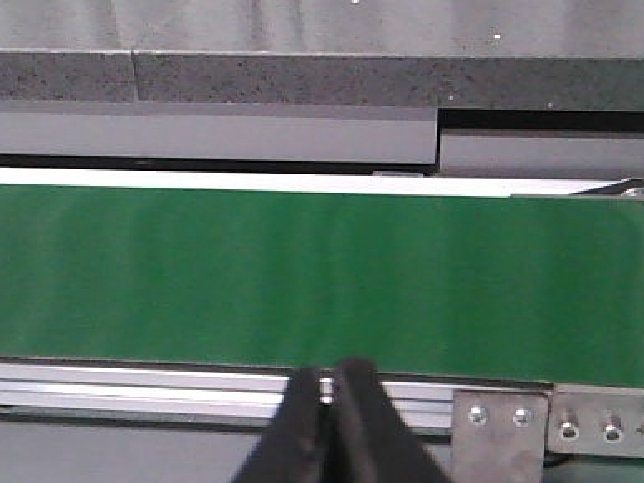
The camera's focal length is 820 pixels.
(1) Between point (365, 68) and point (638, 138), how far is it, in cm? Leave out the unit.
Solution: 20.3
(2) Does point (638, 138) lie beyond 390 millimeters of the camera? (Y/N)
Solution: Y
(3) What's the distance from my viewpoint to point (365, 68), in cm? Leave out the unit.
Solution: 56.7
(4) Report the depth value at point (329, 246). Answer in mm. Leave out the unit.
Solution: 384
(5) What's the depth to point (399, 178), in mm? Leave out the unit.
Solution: 613
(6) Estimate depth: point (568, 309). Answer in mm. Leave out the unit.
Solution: 335
